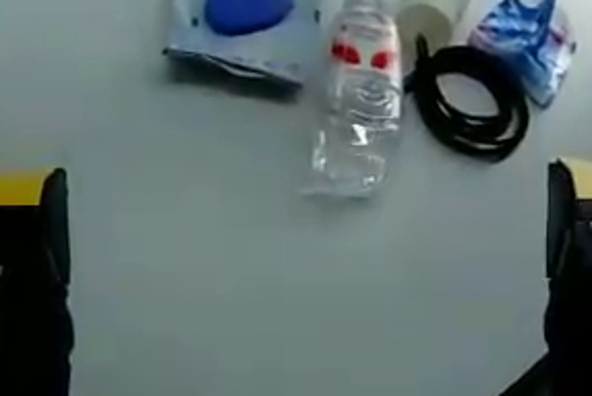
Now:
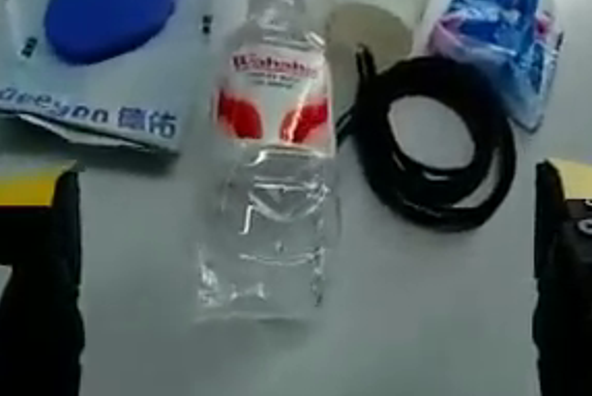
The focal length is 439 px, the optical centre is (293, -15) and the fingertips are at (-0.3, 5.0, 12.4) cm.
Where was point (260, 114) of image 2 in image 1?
[360, 55]
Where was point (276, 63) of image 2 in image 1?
[368, 28]
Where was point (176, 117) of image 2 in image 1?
[300, 66]
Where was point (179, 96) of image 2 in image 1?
[300, 55]
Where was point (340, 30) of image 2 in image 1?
[405, 22]
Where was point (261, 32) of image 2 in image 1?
[355, 13]
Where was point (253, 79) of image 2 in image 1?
[355, 35]
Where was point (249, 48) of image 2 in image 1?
[349, 20]
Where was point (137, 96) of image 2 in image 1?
[273, 54]
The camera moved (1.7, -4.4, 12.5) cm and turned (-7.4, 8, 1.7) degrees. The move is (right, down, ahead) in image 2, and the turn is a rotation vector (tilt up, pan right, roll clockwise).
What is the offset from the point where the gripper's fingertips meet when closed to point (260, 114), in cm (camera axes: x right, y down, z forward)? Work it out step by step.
Same point in image 1: (360, 55)
Lens distortion: small
With the camera's turn undone = (360, 55) rotated by (7.4, -8, -1.7) degrees = (299, -4)
Disparity in y = -4 - 114 = -118 px
Pixels from centre = -4 - (-15) = 11 px
Depth = (focal length × move down - pixels from centre × move ahead) / disparity = (439 × (-4.4) - 11 × 12.5) / (-118) = (-1931.6 - 137.5) / (-118) = -2069.1 / (-118) = 17.5 cm
Right of the camera ≈ -1.4 cm
Down from the camera ≈ 5.3 cm
Offset = (right, down, depth) - fingertips = (-1.4, 5.3, 17.5) - (-0.3, 5.0, 12.4) = (-1.1, 0.3, 5.1) cm
Is that point where the fingertips would close? no
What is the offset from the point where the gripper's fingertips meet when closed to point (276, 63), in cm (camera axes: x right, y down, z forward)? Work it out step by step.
Same point in image 1: (368, 28)
Lens distortion: small
With the camera's turn undone = (368, 28) rotated by (7.4, -8, -1.7) degrees = (306, -30)
Disparity in y = -30 - 63 = -93 px
Pixels from centre = -30 - (-15) = -15 px
Depth = (focal length × move down - pixels from centre × move ahead) / disparity = (439 × (-4.4) - (-15) × 12.5) / (-93) = (-1931.6 - (-187.5)) / (-93) = -1744.1 / (-93) = 18.8 cm
Right of the camera = (x - centre x) × depth / focal length = (276 - 293) × 18.8 / 439 = -0.7 cm
Down from the camera = (y - centre y) × depth / focal length = (63 - (-15)) × 18.8 / 439 = 3.3 cm
Offset = (right, down, depth) - fingertips = (-0.7, 3.3, 18.8) - (-0.3, 5.0, 12.4) = (-0.4, -1.7, 6.4) cm
Is that point where the fingertips would close? no
